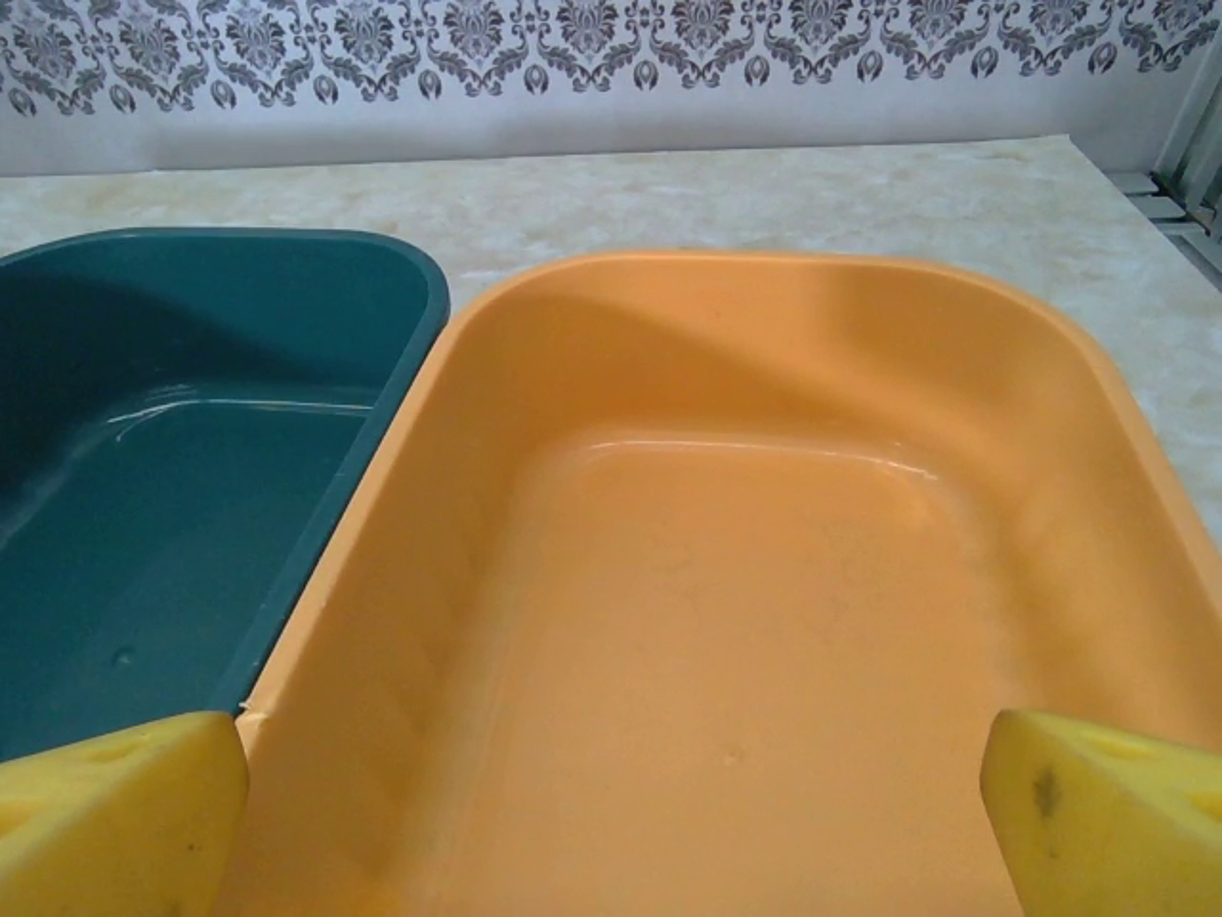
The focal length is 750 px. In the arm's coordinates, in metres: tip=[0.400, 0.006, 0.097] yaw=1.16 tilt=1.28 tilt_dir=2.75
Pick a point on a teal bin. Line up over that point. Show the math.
Teal bin: at (191, 501)
Where the gripper would land: below the picture
Gap right in the picture: about -0.143 m
Gap up in the picture: about 0.128 m
Picture right, in the arm's axes = (cos(yaw), sin(yaw)) = (cos(1.16), sin(1.16)) = (0.399, 0.917)
Picture up, in the arm's axes = (-sin(yaw), cos(yaw)) = (-0.917, 0.399)
Move = gap right * picture right + gap up * picture up = -0.143 * (0.399, 0.917) + 0.128 * (-0.917, 0.399) = (-0.174, -0.080) m
Goal = tip + move = (0.400, 0.006) + (-0.174, -0.080) = (0.226, -0.074) m
Length of the move = sqrt((-0.174)^2 + (-0.080)^2) = 0.192 m
Already lined up (within 0.02 m)? 0.192 >= 0.02, so no
